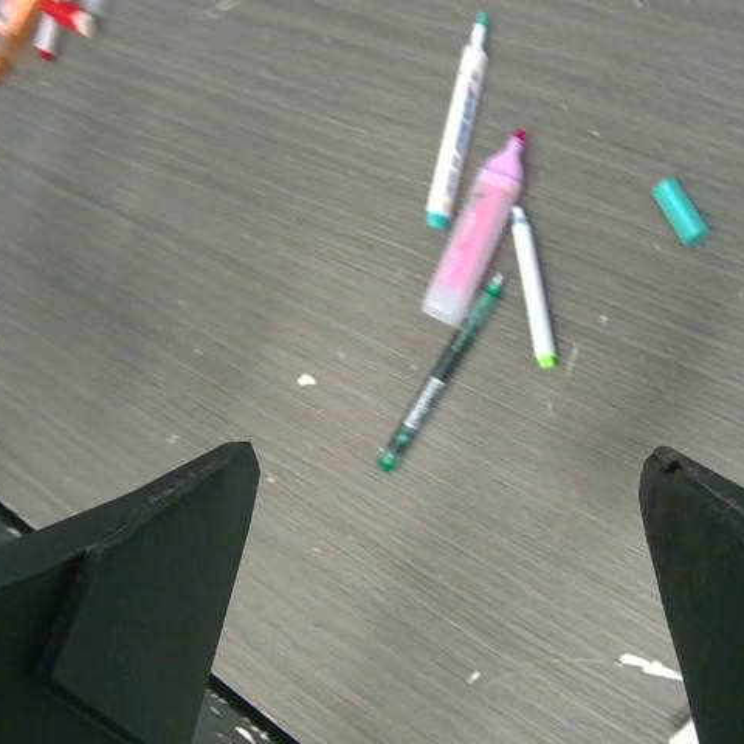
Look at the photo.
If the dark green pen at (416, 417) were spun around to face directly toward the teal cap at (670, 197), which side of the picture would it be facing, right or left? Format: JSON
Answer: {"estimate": "right"}
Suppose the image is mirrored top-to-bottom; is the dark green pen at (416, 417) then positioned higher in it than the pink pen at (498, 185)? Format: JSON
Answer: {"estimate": "yes"}
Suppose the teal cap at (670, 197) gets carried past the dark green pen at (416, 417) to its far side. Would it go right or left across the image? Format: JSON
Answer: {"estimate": "left"}
